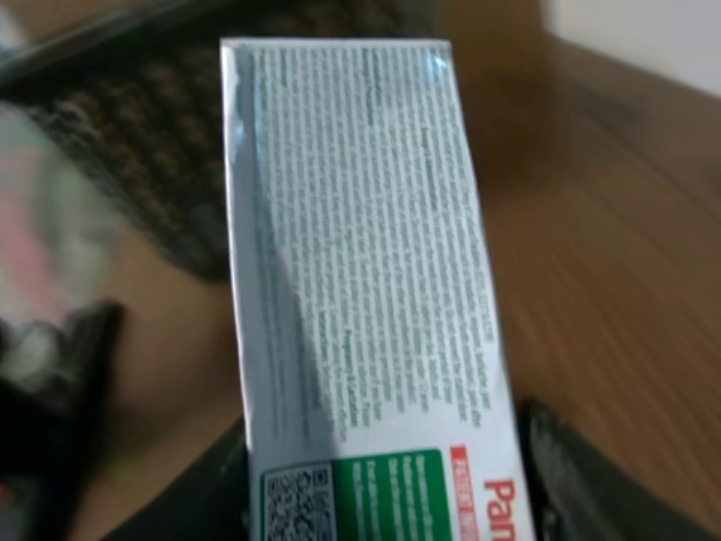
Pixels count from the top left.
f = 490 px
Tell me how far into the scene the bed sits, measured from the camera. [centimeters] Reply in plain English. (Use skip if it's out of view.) skip
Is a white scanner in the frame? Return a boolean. False
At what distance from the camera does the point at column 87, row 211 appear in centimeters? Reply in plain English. The point at column 87, row 211 appears at a camera distance of 87.9cm.
